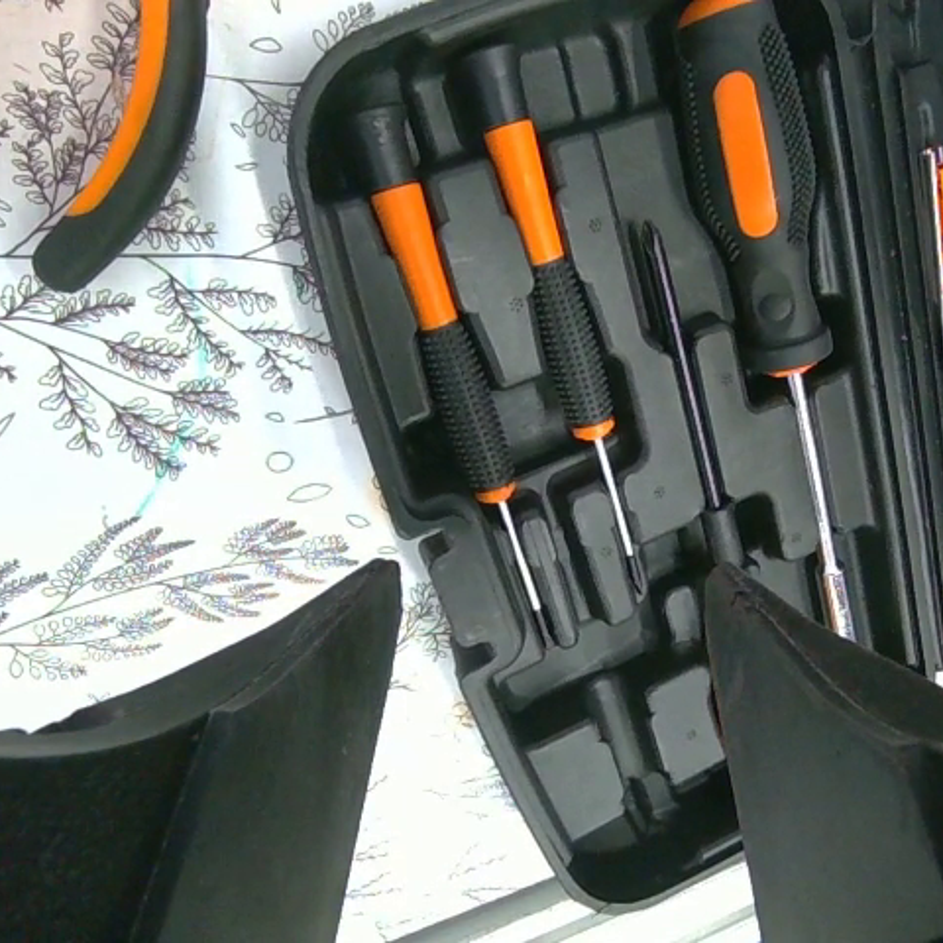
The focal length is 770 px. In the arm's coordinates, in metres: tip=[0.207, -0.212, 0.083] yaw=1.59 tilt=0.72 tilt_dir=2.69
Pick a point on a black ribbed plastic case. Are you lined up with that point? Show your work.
Black ribbed plastic case: pixel (596, 725)
Where the gripper would land if lowered straight down: (485, 514)
Error right in the image ≈ 0.035 m
Error up in the image ≈ -0.072 m
Image right, in the arm's axes = (cos(yaw), sin(yaw)) = (cos(1.59), sin(1.59)) = (-0.019, 1.000)
Image up, in the arm's axes = (-sin(yaw), cos(yaw)) = (-1.000, -0.019)
Move = error right × image right + error up × image up = 0.035 × (-0.019, 1.000) + (-0.072) × (-1.000, -0.019) = (0.071, 0.036) m
Goal = tip + move = (0.207, -0.212) + (0.071, 0.036) = (0.278, -0.176) m
Length of the move = √(0.071² + 0.036²) = 0.080 m
Lined up (within 0.02 m)? 0.080 ≥ 0.02, so no
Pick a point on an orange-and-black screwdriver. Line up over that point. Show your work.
Orange-and-black screwdriver: pixel (378, 122)
Where the gripper would land if lowered straight down: (485, 514)
Error right in the image ≈ -0.021 m
Error up in the image ≈ 0.088 m
Image right, in the arm's axes = (cos(yaw), sin(yaw)) = (cos(1.59), sin(1.59)) = (-0.019, 1.000)
Image up, in the arm's axes = (-sin(yaw), cos(yaw)) = (-1.000, -0.019)
Move = error right × image right + error up × image up = -0.021 × (-0.019, 1.000) + 0.088 × (-1.000, -0.019) = (-0.088, -0.023) m
Goal = tip + move = (0.207, -0.212) + (-0.088, -0.023) = (0.119, -0.235) m
Length of the move = √((-0.088)² + (-0.023)²) = 0.091 m
Already lined up (within 0.02 m)? 0.091 ≥ 0.02, so no
